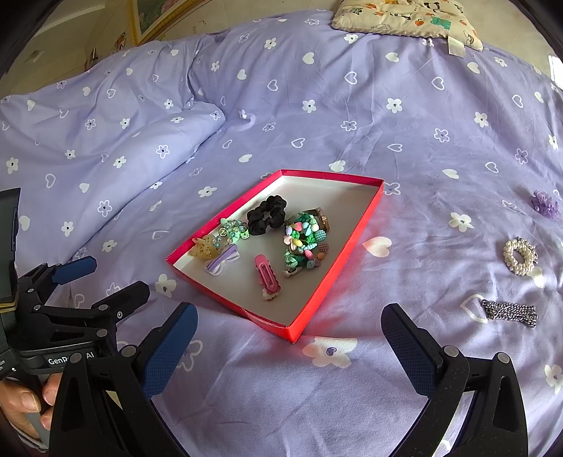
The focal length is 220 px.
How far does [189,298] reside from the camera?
256 millimetres

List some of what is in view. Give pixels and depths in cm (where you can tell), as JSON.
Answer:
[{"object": "pearl ring", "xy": [518, 257]}, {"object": "pink clip", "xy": [267, 275], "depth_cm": 23.8}, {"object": "patterned pillow", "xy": [405, 14]}, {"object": "red-walled tray", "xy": [337, 266], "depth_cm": 21.3}, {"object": "purple flower", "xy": [545, 205]}, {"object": "black scrunchie", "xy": [265, 214]}]

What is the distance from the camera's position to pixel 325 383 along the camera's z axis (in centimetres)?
12.8

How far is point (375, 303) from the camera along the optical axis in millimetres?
187

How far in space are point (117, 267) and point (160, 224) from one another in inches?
5.01

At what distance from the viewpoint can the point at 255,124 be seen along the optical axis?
67.2 cm

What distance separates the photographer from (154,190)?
1.841 feet

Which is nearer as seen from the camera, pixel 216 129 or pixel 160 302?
pixel 160 302

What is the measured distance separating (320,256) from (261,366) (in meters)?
0.139

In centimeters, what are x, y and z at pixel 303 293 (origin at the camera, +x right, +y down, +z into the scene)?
(2.3, 6.5, 21.7)

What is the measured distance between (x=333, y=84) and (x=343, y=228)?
0.457 m

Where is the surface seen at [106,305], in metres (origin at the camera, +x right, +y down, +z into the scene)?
(-0.113, 0.047, 0.103)

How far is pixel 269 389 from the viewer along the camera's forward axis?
0.134 metres

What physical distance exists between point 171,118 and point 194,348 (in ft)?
2.442

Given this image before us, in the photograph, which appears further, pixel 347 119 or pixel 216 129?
pixel 216 129

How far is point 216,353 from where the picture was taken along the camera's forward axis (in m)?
0.169

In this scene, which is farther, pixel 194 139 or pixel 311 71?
pixel 194 139

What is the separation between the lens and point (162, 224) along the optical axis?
16.14 inches
